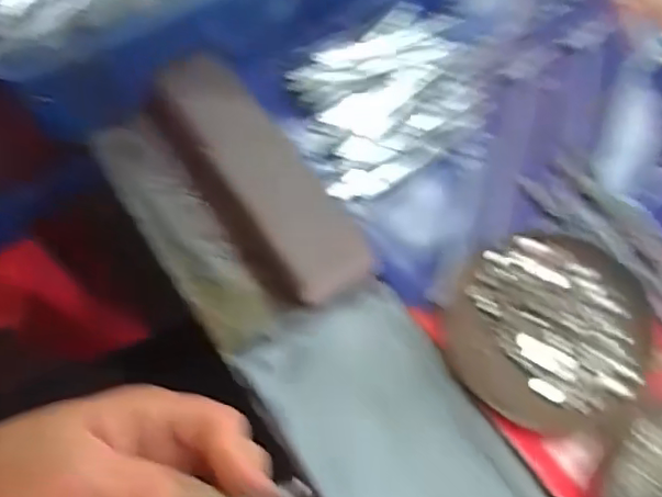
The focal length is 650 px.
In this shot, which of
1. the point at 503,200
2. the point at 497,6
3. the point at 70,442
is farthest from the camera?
the point at 497,6

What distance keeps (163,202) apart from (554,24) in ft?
1.034

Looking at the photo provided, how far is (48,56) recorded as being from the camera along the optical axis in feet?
1.352

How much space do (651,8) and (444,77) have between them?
17.9cm

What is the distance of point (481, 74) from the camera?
0.468m

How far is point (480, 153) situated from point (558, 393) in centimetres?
16.9

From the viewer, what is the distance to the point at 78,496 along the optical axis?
25.7cm

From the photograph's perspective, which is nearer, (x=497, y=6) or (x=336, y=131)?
(x=336, y=131)

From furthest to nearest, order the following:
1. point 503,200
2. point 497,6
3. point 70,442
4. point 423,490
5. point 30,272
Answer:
1. point 30,272
2. point 497,6
3. point 503,200
4. point 423,490
5. point 70,442

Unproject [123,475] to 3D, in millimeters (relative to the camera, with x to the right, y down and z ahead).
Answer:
(-83, 90, 258)

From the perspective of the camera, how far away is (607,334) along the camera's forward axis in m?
0.361

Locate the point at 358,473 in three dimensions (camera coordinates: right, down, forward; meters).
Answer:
(0.014, 0.116, 0.333)

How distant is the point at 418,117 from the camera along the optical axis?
43.9 cm

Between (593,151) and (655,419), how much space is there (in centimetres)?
17.6

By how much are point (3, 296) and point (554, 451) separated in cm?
56.8

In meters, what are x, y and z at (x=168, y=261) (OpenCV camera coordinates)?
(-0.101, 0.008, 0.406)

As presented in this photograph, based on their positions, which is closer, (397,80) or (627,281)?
(627,281)

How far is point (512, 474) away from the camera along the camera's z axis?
33.0cm

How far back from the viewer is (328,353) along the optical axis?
36.5 cm

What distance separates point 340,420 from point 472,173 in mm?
186

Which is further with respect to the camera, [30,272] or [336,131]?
[30,272]

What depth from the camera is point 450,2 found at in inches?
19.60

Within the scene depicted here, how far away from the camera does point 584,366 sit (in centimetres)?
35.1
